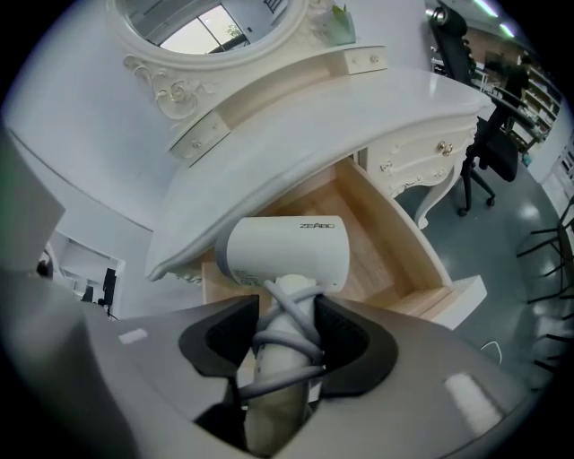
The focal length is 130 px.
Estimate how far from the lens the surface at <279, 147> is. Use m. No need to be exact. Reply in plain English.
0.18m or so.
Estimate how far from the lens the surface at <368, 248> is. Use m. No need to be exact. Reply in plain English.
0.19m or so.
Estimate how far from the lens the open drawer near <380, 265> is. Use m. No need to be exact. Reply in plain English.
0.18m or so.
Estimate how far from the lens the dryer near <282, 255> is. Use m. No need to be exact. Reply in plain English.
0.09m or so.
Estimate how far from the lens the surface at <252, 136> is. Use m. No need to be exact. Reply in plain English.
0.24m or so.
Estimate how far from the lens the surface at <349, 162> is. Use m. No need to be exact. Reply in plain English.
0.18m or so.
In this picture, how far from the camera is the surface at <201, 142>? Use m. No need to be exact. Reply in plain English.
I'd estimate 0.29m.
